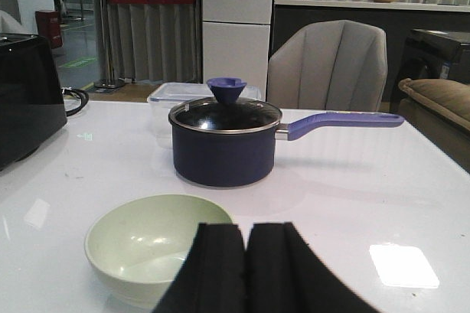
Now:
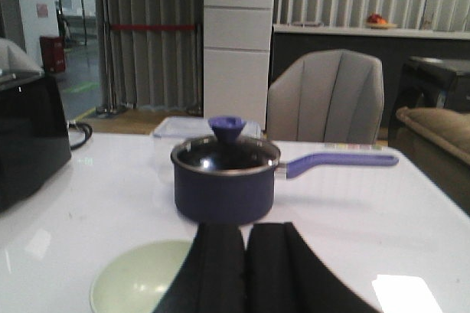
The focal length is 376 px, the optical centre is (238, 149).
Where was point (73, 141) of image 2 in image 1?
[68, 108]
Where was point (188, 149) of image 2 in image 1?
[186, 110]
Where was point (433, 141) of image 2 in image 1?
[436, 112]
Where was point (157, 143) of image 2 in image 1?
[155, 108]
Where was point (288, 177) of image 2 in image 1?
[289, 138]
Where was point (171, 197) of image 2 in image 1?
[169, 160]
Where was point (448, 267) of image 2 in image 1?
[453, 224]
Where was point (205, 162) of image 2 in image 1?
[204, 122]
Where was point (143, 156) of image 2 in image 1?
[141, 121]
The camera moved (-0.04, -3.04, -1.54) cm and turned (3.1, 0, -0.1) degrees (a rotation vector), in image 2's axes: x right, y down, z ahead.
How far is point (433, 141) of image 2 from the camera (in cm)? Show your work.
Same point in image 1: (436, 112)
Lens distortion: small
Without the rotation = (436, 112) rotated by (-3.1, 0, 0.1) degrees = (435, 133)
Shift in y = 133 − 141 = -8 px, too small to triangulate
Depth ≈ 147.8 cm
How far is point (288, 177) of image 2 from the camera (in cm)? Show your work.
Same point in image 1: (289, 138)
Lens distortion: small
Without the rotation = (289, 138) rotated by (-3.1, 0, 0.1) degrees = (289, 158)
Shift in y = 158 − 177 = -19 px
Pixels from centre = 158 − 149 = 9 px
Depth = (focal length × move down − pixels from centre × move ahead) ÷ shift = (376 × (-3.04) − 9 × (-1.54)) ÷ (-19) = (-1143.04 − (-13.86)) ÷ (-19) = -1129.18 ÷ (-19) = 59.4 cm
